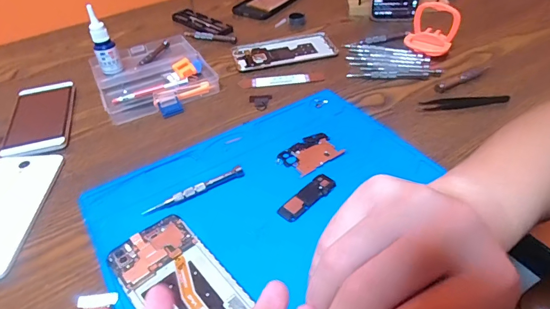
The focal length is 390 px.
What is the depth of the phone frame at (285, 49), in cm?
59.5
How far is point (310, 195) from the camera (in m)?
0.37
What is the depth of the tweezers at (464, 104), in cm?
47.3
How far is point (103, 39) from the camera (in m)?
0.53
